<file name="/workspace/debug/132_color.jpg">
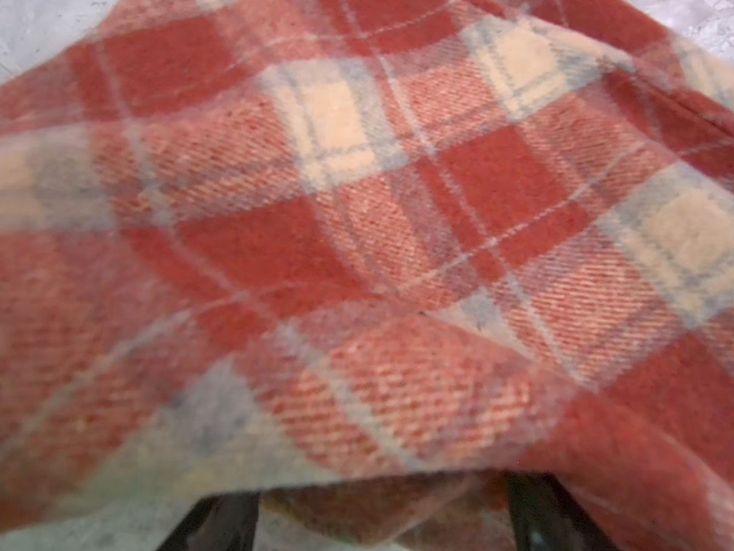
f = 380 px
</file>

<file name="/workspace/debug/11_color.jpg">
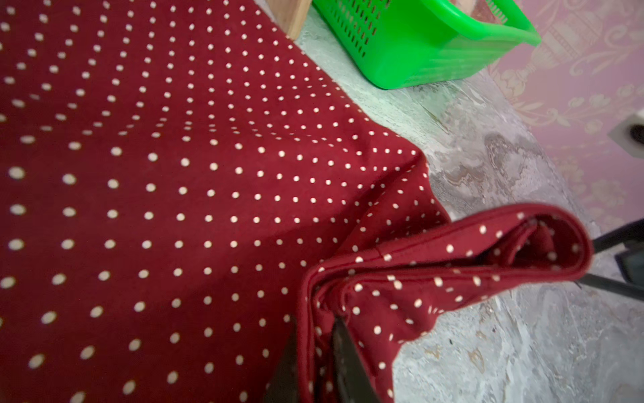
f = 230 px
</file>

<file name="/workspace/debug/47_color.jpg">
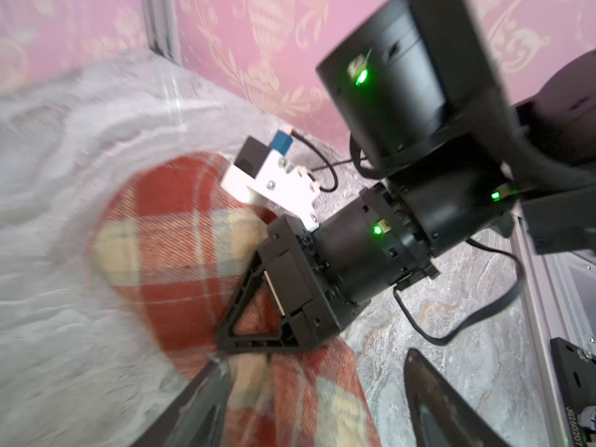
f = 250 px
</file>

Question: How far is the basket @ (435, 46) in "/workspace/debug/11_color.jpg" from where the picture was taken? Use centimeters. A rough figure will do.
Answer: Approximately 21 cm.

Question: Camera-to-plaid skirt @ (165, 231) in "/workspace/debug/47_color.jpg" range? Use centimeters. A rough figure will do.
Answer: Approximately 18 cm.

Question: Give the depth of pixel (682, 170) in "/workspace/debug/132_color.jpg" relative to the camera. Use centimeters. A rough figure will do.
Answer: Approximately 13 cm.

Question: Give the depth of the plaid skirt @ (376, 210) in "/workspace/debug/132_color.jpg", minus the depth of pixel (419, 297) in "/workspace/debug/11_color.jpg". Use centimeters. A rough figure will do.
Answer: 2 cm.

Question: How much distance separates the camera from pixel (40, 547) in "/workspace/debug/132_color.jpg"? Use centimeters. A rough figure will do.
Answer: Approximately 12 cm.

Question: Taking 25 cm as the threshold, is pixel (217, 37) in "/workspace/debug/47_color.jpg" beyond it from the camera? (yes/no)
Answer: Yes.

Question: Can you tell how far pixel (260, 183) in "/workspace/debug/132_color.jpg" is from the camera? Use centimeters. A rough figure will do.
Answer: Approximately 12 cm.

